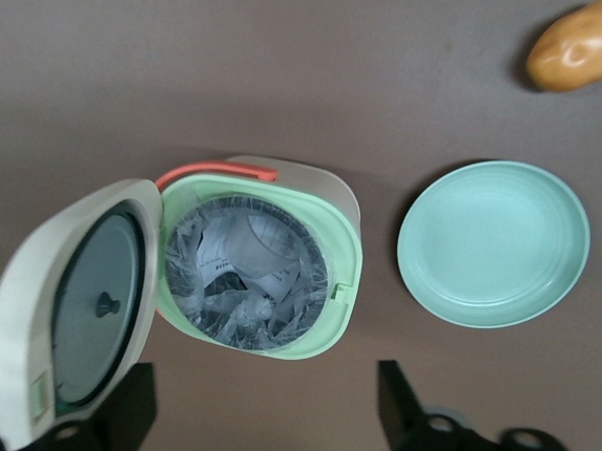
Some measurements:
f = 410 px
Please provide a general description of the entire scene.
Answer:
A white and pale green rice-cooker-like appliance stands open on a plain surface, with a crumpled clear plastic bag and printed paper inside it. A round turquoise plate lies to its right, and a yellowish-brown, potato-like object is partly visible in the upper right corner. Dark gripper parts appear along the lower edge of the image.
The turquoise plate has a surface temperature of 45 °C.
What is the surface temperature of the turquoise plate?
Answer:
The surface temperature of the turquoise plate is 45 °C.
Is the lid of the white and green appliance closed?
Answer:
No, it is open.
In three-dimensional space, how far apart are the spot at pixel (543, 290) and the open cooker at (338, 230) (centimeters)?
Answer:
It's about 29.8 cm.
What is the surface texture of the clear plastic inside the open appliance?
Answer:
Crumpled and wrinkled
